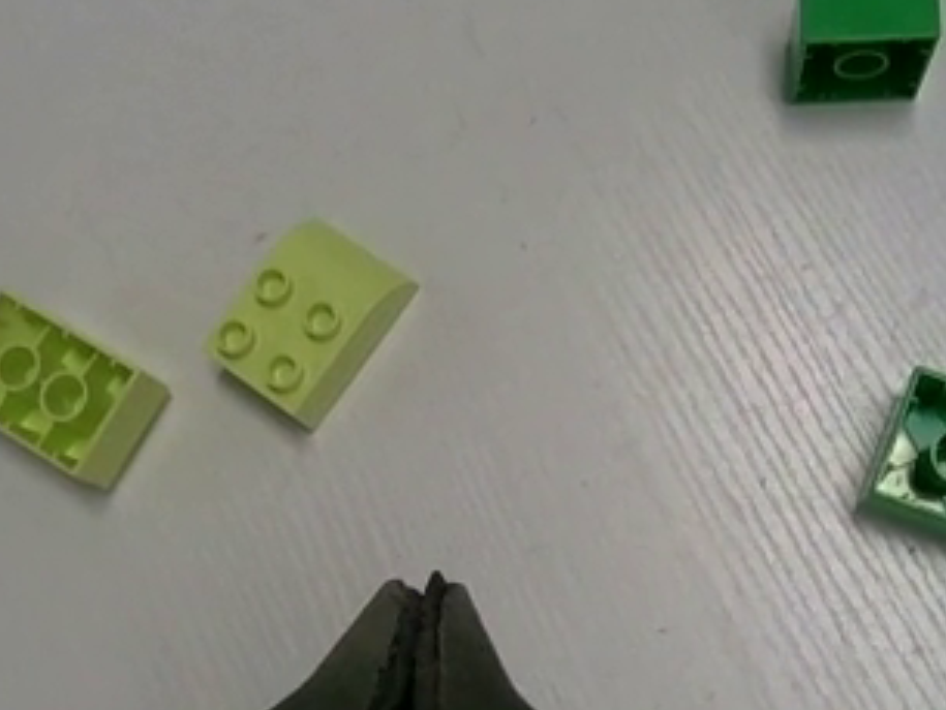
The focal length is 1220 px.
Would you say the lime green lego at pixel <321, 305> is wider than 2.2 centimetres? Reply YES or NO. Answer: YES
